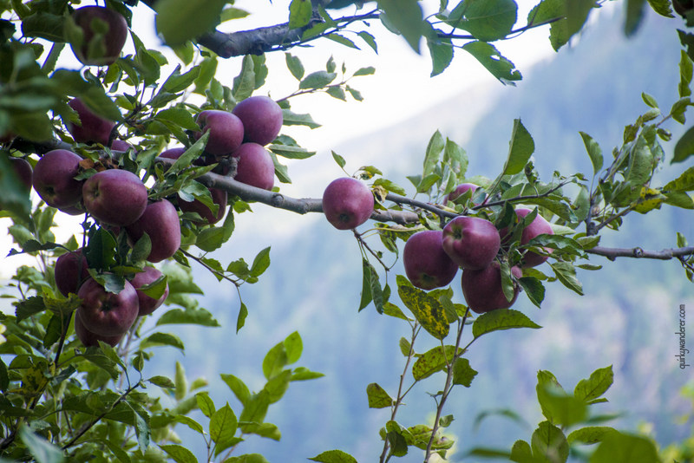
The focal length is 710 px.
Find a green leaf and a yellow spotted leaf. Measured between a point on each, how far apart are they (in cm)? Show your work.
Green leaf: pixel (500, 322), depth ≈ 85.2 cm
Yellow spotted leaf: pixel (425, 310), depth ≈ 87.8 cm
Gap across the image ≈ 8.8 cm
Depth gap = 87.8 − 85.2 = 2.6 cm
Total distance = √(gap across the image² + depth gap²) = √(8.8² + 2.6²) = 9.2 cm
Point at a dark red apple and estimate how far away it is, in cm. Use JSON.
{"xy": [114, 197], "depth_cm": 77.1}
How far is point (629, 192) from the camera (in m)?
0.922
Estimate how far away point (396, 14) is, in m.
0.434
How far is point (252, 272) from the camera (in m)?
0.926
